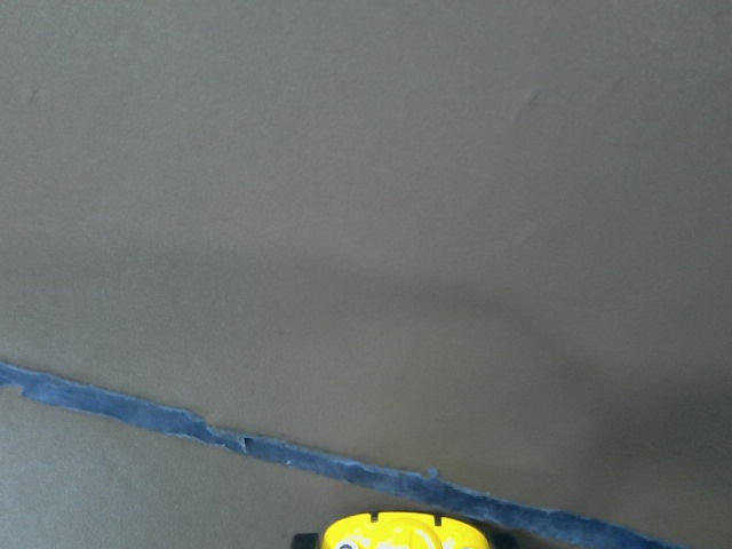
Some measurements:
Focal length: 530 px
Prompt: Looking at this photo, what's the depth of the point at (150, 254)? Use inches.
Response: about 5.7 inches

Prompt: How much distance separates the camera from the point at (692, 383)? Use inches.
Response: about 5.5 inches

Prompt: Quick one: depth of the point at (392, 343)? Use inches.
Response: about 5.7 inches

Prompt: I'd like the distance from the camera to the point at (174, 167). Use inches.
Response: about 5.5 inches

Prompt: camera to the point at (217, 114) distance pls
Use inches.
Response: about 5.3 inches

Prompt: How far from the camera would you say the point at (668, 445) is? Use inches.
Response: about 5.7 inches

